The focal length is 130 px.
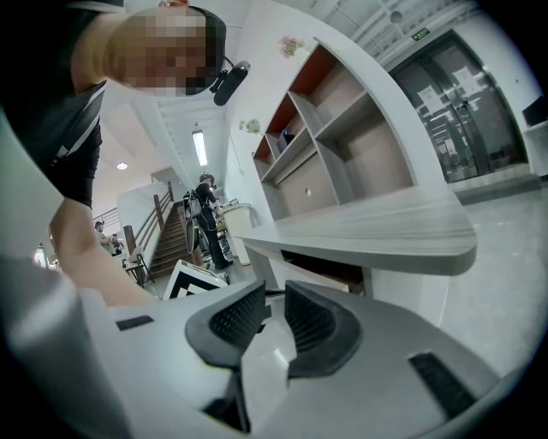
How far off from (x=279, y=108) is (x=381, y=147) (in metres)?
0.479

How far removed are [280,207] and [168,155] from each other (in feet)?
9.797

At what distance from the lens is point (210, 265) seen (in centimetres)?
181.9

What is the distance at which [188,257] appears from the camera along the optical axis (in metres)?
2.507

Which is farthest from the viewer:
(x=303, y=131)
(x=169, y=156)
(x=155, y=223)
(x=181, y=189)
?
(x=181, y=189)

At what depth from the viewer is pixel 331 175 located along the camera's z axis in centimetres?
41.4

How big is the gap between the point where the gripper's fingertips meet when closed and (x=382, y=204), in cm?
21.3

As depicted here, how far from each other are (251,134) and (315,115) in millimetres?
1013

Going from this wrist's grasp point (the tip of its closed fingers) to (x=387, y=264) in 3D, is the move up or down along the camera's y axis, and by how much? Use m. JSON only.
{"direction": "up", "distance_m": 0.029}

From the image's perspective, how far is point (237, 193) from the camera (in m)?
2.619

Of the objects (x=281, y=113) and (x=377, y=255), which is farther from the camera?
(x=281, y=113)

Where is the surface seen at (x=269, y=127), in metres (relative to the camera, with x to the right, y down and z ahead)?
(-0.026, -0.517, 0.629)

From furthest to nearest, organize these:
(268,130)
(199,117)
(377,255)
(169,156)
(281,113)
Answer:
(169,156) → (199,117) → (268,130) → (281,113) → (377,255)

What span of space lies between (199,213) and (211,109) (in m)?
1.856

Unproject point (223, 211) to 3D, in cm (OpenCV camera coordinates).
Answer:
(-60.1, -10.5, 148.9)

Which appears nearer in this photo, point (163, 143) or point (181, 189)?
point (163, 143)

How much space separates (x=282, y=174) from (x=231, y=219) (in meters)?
0.953

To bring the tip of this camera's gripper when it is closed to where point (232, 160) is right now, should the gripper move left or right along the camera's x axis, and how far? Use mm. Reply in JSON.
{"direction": "left", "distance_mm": 777}

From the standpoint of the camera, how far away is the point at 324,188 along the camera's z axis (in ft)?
1.985

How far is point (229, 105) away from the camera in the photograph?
1.558 meters

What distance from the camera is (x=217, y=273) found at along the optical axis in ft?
4.909

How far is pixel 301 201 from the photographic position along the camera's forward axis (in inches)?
31.30

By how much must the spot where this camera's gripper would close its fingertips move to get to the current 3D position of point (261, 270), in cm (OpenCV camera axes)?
(-7.8, 29.4, 74.5)

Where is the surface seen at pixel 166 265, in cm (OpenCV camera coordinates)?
(-239.8, 101.2, 230.6)

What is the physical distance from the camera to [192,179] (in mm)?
3663

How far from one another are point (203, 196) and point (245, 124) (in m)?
1.094

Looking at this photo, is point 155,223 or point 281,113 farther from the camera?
point 155,223
